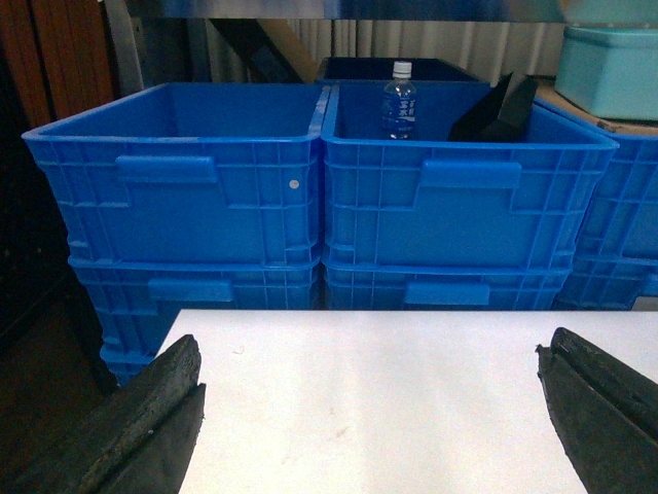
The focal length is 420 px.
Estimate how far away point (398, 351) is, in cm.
45.6
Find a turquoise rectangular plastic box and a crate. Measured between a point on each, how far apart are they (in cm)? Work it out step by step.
Turquoise rectangular plastic box: at (609, 64), depth ≈ 51.5 cm
Crate: at (175, 172), depth ≈ 42.6 cm
Offset across the image ≈ 52.8 cm
Depth offset = 51.5 - 42.6 = 8.9 cm
Total distance = √(offset across the image² + depth offset²) = √(52.8² + 8.9²) = 53.5 cm
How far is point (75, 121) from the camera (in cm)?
49.1
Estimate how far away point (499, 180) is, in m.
0.431
